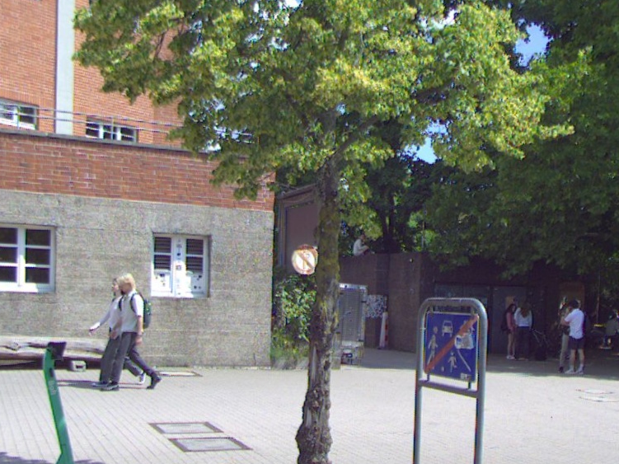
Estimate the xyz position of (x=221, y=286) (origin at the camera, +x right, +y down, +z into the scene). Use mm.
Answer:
(-1768, 1060, 16322)

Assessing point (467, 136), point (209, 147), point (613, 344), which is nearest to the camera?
point (467, 136)

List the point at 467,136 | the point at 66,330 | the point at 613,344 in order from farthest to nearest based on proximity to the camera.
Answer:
the point at 613,344
the point at 66,330
the point at 467,136

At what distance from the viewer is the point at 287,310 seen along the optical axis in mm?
17091

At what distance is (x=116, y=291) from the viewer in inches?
506

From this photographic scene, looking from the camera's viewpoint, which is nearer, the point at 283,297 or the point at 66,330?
the point at 66,330

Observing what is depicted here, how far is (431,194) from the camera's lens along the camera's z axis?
25.6 metres

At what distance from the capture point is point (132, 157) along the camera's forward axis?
15767 mm

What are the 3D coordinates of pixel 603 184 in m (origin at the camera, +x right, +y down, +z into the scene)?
(6.83, -1.05, 18.99)

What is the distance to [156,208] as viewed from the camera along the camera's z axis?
15949 millimetres

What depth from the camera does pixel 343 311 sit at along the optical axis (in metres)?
19.3

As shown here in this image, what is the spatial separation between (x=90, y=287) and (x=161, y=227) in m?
1.84

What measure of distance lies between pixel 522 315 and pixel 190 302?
473 inches

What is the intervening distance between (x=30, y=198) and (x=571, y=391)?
33.4ft

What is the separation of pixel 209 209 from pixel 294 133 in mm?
10449

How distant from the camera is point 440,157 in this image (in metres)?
5.61

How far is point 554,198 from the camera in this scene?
19640mm

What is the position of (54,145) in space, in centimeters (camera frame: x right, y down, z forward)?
(-468, -150, 1526)

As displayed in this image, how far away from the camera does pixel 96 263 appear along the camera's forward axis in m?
15.4

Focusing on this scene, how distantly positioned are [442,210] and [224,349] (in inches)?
434

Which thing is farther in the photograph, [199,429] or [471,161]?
[199,429]

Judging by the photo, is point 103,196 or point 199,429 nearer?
point 199,429

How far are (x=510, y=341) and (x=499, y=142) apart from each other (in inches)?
779
